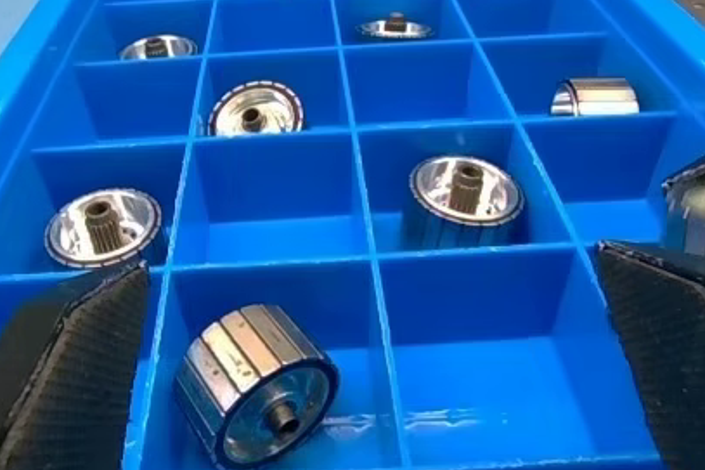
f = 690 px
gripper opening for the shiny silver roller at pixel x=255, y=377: 0.033 m
